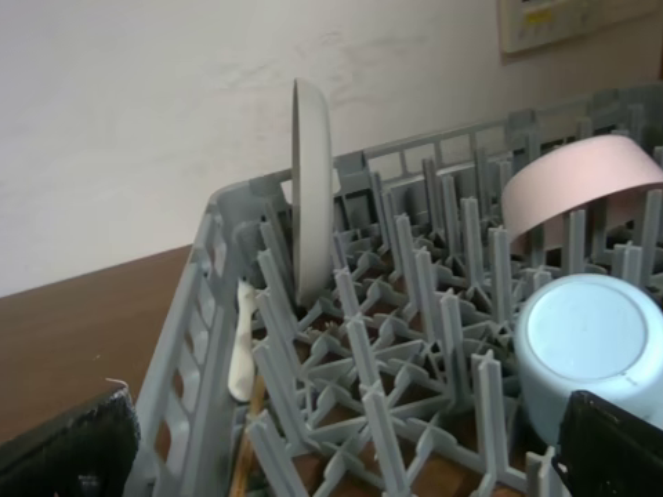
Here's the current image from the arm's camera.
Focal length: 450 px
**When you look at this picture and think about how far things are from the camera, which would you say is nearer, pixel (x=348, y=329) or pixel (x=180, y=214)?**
pixel (x=348, y=329)

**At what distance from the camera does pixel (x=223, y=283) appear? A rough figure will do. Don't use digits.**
thirty-nine centimetres

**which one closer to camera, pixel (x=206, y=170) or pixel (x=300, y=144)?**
pixel (x=300, y=144)

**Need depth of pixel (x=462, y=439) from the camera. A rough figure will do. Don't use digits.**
twenty-seven centimetres

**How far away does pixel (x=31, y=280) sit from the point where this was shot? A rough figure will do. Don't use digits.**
sixty-two centimetres

